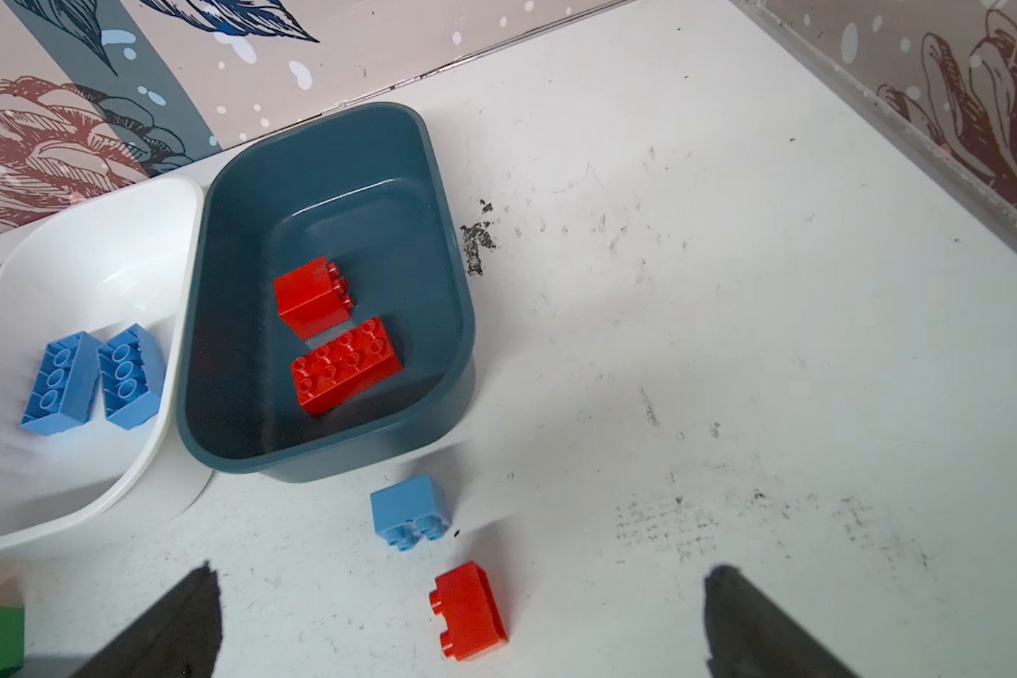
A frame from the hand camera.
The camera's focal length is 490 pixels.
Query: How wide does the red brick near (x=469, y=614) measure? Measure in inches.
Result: 0.9
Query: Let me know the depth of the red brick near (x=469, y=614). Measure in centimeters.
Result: 20.8
